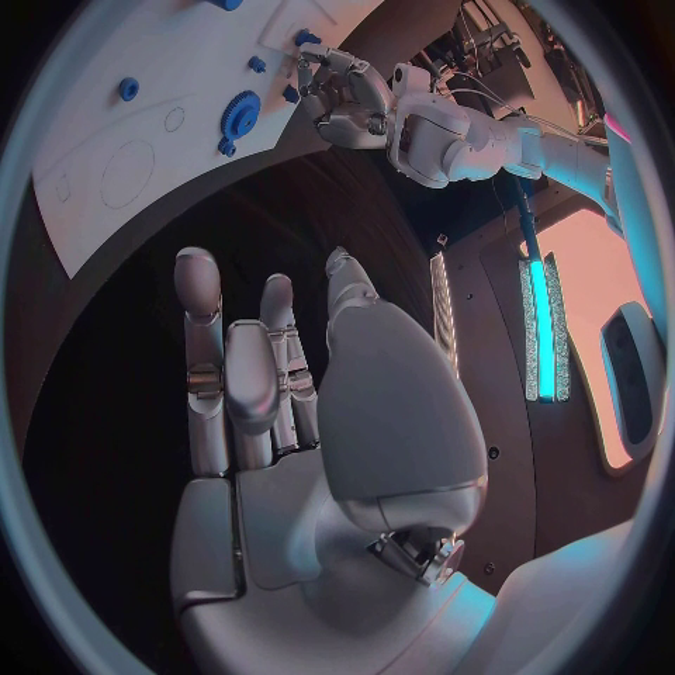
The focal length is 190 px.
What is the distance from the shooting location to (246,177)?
0.342 m

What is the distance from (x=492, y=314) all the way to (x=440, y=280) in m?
0.906

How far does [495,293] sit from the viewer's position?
1.421 metres

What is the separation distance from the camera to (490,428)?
37.86 inches

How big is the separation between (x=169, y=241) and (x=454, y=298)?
2.302 meters

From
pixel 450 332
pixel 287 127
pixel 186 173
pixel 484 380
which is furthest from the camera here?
pixel 450 332

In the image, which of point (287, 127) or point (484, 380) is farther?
point (484, 380)

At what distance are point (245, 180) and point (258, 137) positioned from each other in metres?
0.110

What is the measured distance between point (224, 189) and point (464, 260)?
2.610m

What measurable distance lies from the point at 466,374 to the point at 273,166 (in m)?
1.659

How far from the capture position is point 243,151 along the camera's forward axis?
25.2 centimetres

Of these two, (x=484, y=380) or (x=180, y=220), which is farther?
(x=484, y=380)

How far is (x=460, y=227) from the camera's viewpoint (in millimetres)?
2189

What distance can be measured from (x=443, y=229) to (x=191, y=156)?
9.832ft

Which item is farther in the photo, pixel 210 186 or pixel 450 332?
pixel 450 332

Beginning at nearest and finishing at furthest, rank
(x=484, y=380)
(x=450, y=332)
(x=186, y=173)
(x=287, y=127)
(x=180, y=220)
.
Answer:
1. (x=186, y=173)
2. (x=180, y=220)
3. (x=287, y=127)
4. (x=484, y=380)
5. (x=450, y=332)

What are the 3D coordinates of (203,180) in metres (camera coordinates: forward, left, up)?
(0.242, 0.226, 0.220)

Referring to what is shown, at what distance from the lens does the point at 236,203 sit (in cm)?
33.4

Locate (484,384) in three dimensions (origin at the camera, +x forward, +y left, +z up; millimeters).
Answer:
(1146, -1159, -289)

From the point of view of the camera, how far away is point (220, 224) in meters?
0.307

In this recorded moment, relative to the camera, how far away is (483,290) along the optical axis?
156.3cm

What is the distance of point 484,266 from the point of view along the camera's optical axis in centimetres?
168.1

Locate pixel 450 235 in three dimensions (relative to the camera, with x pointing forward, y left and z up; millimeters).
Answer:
(2286, -1727, 1188)
